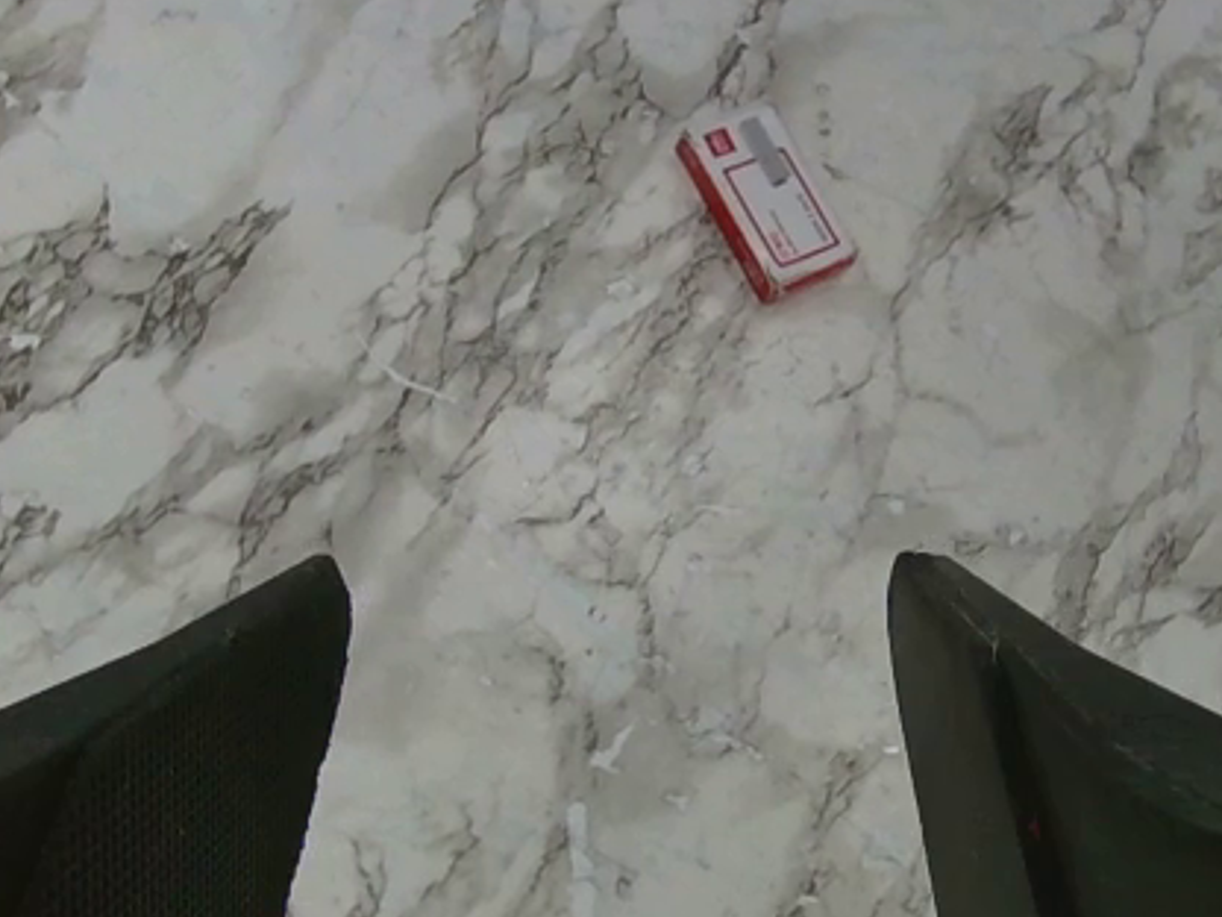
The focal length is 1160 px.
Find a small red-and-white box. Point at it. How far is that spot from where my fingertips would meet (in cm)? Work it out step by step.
Where the fingertips would meet: pixel (618, 582), depth ≈ 14.9 cm
Small red-and-white box: pixel (753, 174), depth ≈ 41.4 cm
Ahead = object depth − fingertip depth = 41.4 − 14.9 = 26.5 cm
Right of the fingertips ≈ 3.6 cm
Down from the fingertips ≈ -11.3 cm
Distance = √(ahead² + right² + down²) = √(26.5² + 3.6² + (-11.3)²) = 29.0 cm
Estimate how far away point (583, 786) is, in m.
0.35
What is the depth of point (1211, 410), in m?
0.45
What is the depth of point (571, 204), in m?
0.41
